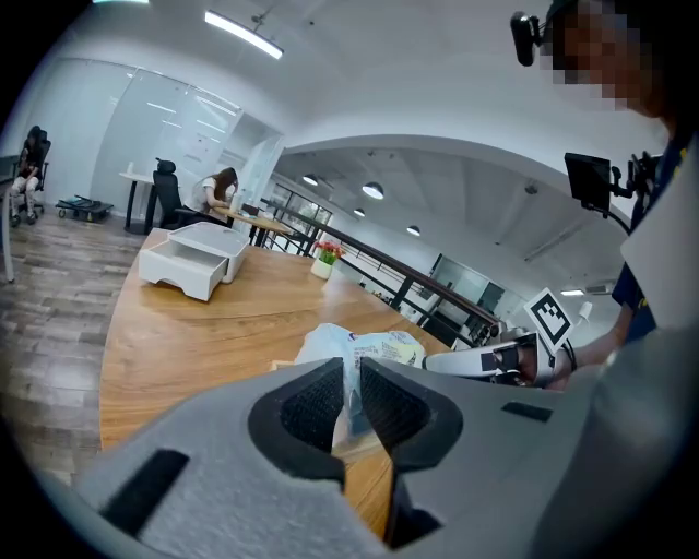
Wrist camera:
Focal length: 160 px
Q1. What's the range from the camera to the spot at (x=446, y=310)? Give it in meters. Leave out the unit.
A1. 6.152

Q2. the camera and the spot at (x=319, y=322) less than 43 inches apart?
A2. yes

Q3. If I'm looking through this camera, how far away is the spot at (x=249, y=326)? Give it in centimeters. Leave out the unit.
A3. 30.4

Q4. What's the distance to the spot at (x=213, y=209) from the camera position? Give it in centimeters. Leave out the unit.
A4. 128.3

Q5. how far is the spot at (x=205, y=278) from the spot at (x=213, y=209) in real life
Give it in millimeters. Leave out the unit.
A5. 1618

